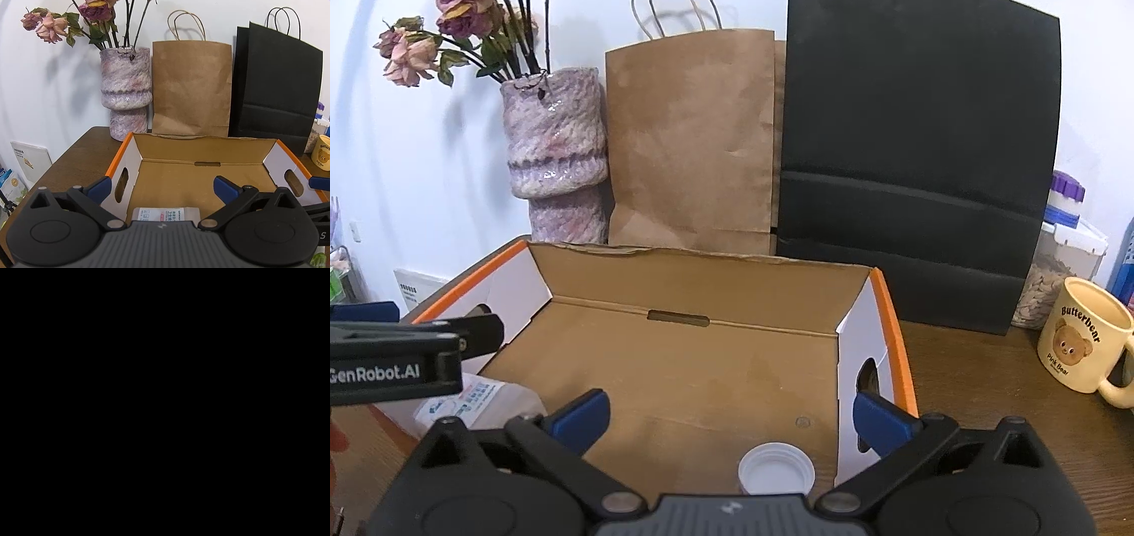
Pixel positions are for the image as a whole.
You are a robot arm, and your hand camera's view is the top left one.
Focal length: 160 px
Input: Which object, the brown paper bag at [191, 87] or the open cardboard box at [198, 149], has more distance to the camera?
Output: the brown paper bag
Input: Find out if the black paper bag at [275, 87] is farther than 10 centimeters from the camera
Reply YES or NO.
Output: YES
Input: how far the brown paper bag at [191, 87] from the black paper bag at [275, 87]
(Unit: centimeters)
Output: 21.0 centimeters
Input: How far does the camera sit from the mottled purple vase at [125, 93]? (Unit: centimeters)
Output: 34.5 centimeters
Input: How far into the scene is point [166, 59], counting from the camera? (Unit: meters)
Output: 0.374 meters
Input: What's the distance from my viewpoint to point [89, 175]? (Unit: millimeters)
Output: 293 millimeters
